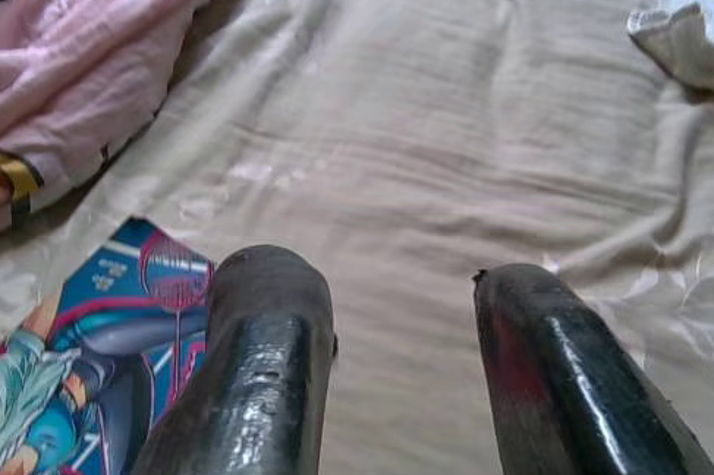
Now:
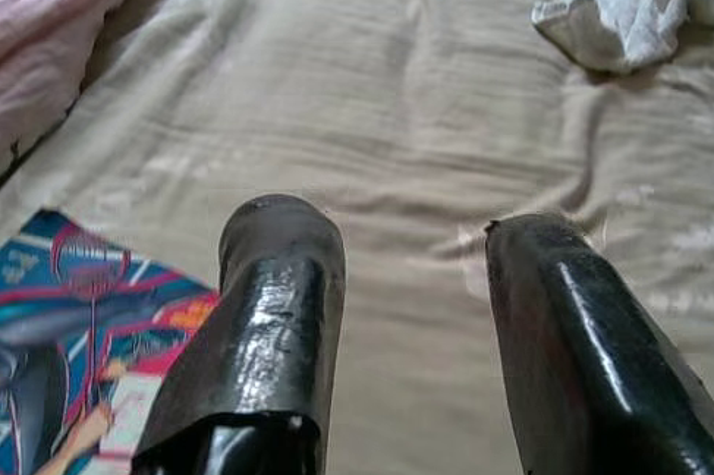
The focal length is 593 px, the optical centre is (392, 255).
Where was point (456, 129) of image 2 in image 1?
[544, 147]
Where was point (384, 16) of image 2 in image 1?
[472, 21]
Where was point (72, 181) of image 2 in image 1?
[158, 185]
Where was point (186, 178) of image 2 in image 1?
[269, 187]
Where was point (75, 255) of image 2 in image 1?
[161, 265]
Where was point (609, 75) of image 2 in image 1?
[709, 93]
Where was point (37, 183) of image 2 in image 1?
[125, 187]
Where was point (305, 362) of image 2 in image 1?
on the gripper
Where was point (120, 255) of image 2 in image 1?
[205, 267]
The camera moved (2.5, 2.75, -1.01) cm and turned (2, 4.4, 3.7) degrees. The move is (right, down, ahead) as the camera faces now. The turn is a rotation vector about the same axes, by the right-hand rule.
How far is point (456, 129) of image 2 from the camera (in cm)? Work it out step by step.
In image 1: (544, 147)
Lens distortion: small
Without the rotation = (544, 147) rotated by (-2, -4.4, -3.7) degrees = (489, 162)
Parallax in x = 489 - 456 = 33 px
Pixels from centre = 489 - 392 = 97 px
Depth = (focal length * move right - pixels from centre * move ahead) / parallax = (593 * 2.5 - 97 * (-1.01)) / 33 = (1482.5 - (-97.97)) / 33 = 1580.47 / 33 = 47.9 cm
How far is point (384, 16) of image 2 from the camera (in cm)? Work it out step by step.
In image 1: (472, 21)
Lens distortion: small
Without the rotation = (472, 21) rotated by (-2, -4.4, -3.7) degrees = (411, 43)
Parallax in x = 411 - 384 = 27 px
Pixels from centre = 411 - 392 = 19 px
Depth = (focal length * move right - pixels from centre * move ahead) / parallax = (593 * 2.5 - 19 * (-1.01)) / 27 = (1482.5 - (-19.19)) / 27 = 1501.69 / 27 = 55.6 cm
